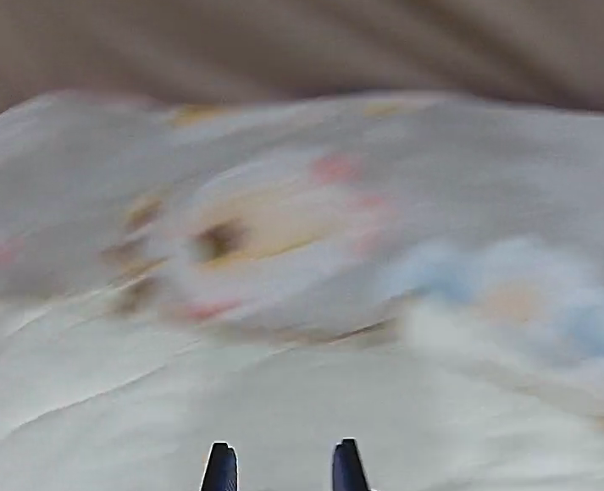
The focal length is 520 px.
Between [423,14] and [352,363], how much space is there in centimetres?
34.3

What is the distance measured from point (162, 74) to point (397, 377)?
18.23 inches

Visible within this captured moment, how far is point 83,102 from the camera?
56.2 cm

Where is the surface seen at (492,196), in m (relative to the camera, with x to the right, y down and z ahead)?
(0.126, -0.035, 0.333)

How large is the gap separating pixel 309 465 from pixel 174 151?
0.38 m

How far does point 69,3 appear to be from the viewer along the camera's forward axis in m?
0.52

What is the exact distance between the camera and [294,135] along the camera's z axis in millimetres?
442

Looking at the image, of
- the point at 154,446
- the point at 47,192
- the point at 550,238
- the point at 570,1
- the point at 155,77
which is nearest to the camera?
the point at 154,446

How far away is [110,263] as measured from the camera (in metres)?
0.39

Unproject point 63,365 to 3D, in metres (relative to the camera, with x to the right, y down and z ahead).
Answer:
(-0.136, 0.065, 0.271)

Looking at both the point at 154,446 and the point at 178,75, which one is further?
the point at 178,75

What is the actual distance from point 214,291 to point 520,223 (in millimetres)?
204

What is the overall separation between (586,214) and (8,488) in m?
0.37

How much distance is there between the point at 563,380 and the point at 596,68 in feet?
1.12

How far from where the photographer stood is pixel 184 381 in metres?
0.25

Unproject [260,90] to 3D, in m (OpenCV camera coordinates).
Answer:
(-0.043, -0.167, 0.541)

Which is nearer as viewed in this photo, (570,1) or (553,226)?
(553,226)

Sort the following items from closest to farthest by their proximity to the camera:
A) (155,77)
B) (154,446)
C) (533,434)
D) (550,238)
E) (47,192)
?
(533,434), (154,446), (550,238), (47,192), (155,77)

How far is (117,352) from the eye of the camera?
0.900 ft

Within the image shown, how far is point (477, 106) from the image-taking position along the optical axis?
428mm

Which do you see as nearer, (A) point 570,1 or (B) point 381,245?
(B) point 381,245

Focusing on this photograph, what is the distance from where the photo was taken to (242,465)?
0.653 ft

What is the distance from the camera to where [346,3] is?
1.463ft
